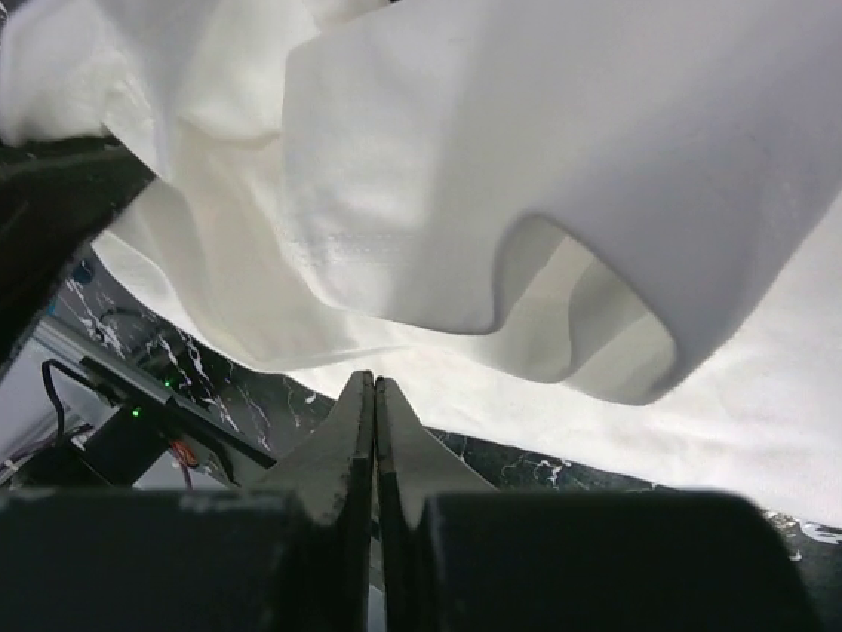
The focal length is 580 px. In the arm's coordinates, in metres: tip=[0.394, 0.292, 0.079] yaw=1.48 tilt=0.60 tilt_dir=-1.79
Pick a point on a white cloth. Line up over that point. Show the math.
White cloth: at (547, 168)
Where the gripper would land: (447, 300)
Gap right in the picture ≈ 0.023 m
Gap up in the picture ≈ 0.056 m
Picture right, in the arm's axes = (cos(yaw), sin(yaw)) = (cos(1.48), sin(1.48)) = (0.091, 0.996)
Picture up, in the arm's axes = (-sin(yaw), cos(yaw)) = (-0.996, 0.091)
Move = gap right * picture right + gap up * picture up = 0.023 * (0.091, 0.996) + 0.056 * (-0.996, 0.091) = (-0.054, 0.028) m
New position = tip + move = (0.394, 0.292) + (-0.054, 0.028) = (0.340, 0.320) m
Distance to move = sqrt((-0.054)^2 + 0.028^2) = 0.061 m
Lined up already (within 0.02 m)? 0.061 >= 0.02, so no
